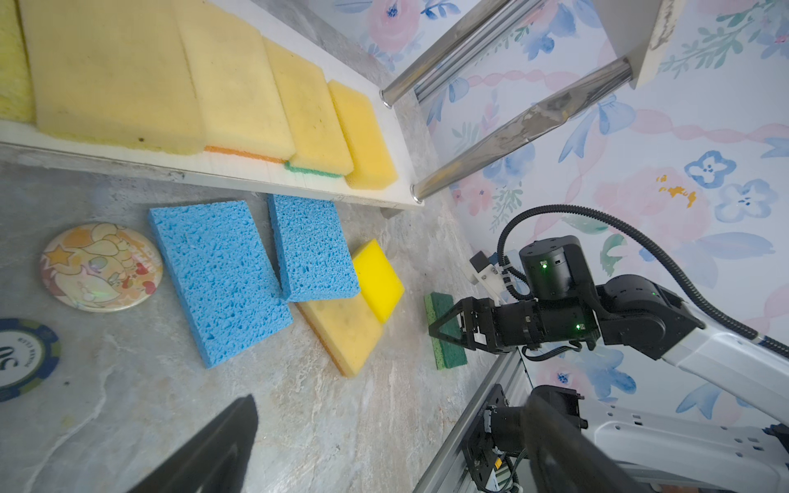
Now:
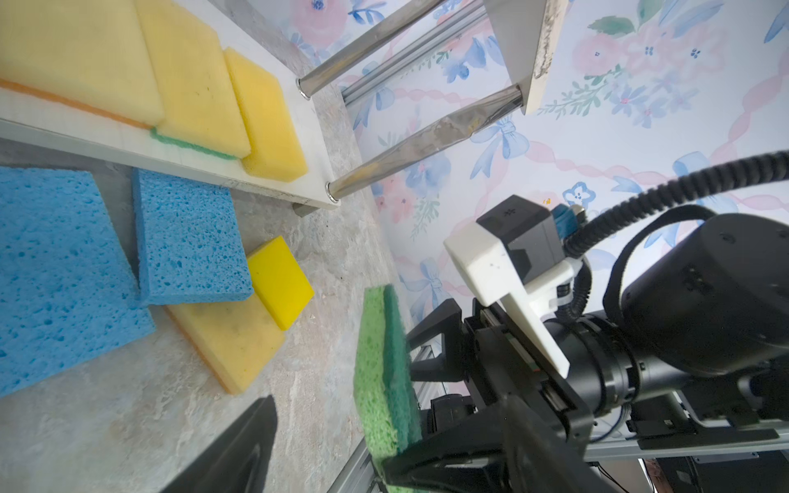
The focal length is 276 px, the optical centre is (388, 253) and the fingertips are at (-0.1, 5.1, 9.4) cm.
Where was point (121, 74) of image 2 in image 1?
[267, 124]
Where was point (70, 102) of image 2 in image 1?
[240, 153]
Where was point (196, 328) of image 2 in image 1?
[319, 320]
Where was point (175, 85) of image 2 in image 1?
[299, 124]
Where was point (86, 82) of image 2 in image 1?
[249, 136]
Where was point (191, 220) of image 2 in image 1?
[311, 232]
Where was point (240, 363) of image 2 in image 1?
[352, 350]
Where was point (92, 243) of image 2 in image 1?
[251, 255]
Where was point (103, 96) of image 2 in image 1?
[259, 144]
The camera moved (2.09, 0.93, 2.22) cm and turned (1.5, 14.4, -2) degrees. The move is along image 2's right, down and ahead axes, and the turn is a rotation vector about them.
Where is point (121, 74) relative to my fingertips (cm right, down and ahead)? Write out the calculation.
Match in image 1: (267, 124)
Lens distortion: small
With the camera's turn undone = (267, 124) rotated by (-1.5, -14.4, 2) degrees = (180, 107)
Disparity in x = 180 - 121 = 59 px
Pixels from centre = 180 - 388 = -208 px
Depth = (focal length · move right - pixels from centre · move ahead) / disparity = (276 · 2.09 - (-208) · 2.22) / 59 = (576.84 - (-461.76)) / 59 = 1038.6 / 59 = 17.6 cm
Right of the camera ≈ -17.0 cm
Down from the camera ≈ -10.7 cm
From the fingertips = (right, down, depth) - fingertips = (-17.0, -10.7, 17.6) - (-0.1, 5.1, 9.4) = (-16.9, -15.8, 8.2) cm
Would the fingertips close on that exact spot? no
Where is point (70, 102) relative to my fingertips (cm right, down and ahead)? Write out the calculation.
Match in image 1: (240, 153)
Lens distortion: small
With the camera's turn undone = (240, 153) rotated by (-1.5, -14.4, 2) degrees = (141, 135)
Disparity in x = 141 - 70 = 71 px
Pixels from centre = 141 - 388 = -247 px
Depth = (focal length · move right - pixels from centre · move ahead) / disparity = (276 · 2.09 - (-247) · 2.22) / 71 = (576.84 - (-548.34)) / 71 = 1125.18 / 71 = 15.8 cm
Right of the camera ≈ -18.2 cm
Down from the camera ≈ -8.1 cm
From the fingertips = (right, down, depth) - fingertips = (-18.2, -8.1, 15.8) - (-0.1, 5.1, 9.4) = (-18.1, -13.2, 6.4) cm
Would the fingertips close on that exact spot? no
